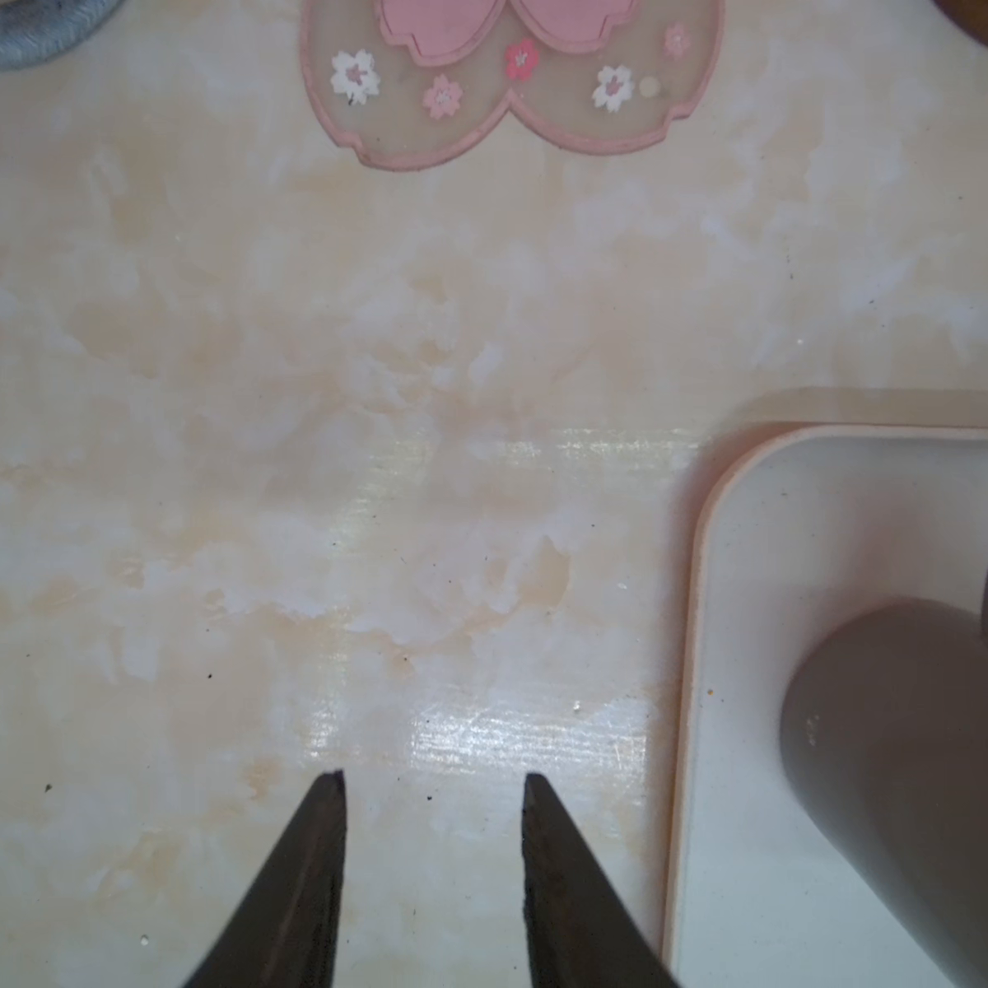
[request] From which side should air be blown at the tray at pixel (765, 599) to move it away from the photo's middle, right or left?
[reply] Left.
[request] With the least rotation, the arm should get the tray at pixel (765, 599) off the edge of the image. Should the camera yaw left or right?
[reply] Left.
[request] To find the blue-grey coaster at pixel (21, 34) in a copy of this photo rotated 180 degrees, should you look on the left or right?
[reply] Right.
